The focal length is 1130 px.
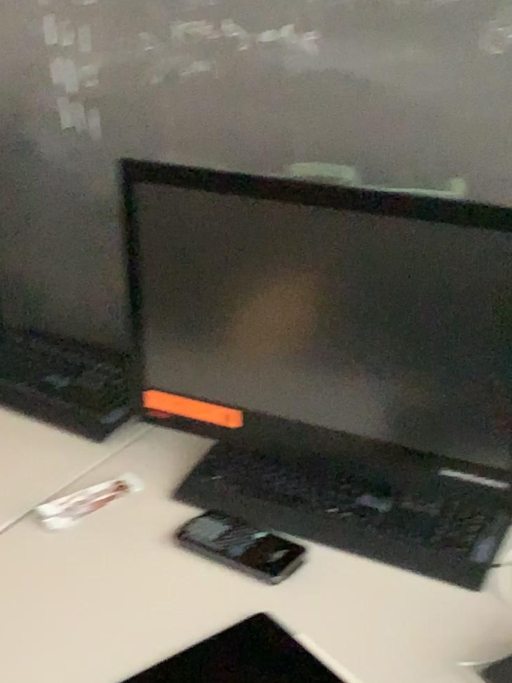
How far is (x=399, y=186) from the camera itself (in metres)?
1.52

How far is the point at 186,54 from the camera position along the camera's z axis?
167cm

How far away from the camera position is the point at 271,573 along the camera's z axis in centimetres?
142

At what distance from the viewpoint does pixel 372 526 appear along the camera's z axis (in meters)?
1.48

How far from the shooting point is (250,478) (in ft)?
5.16

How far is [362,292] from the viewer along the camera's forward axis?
139 cm

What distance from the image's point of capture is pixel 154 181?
1.54 meters

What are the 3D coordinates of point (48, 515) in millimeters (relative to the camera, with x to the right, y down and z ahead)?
(-278, 232, 1543)

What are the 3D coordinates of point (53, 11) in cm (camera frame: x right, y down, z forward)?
(-32, -53, 178)

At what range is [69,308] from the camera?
79.2 inches

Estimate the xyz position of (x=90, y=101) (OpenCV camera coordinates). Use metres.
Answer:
(-0.27, -0.39, 1.81)

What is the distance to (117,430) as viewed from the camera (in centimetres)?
175
